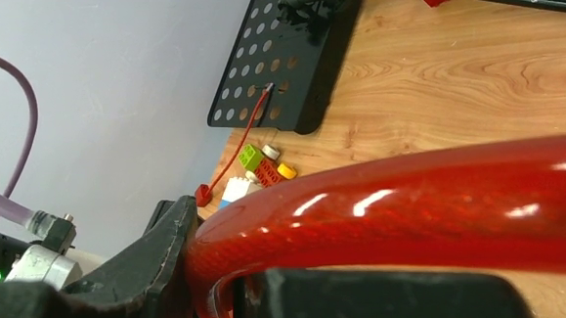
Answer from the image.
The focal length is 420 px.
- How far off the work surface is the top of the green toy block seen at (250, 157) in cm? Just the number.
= 4.8
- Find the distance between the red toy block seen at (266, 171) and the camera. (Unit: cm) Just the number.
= 62.6
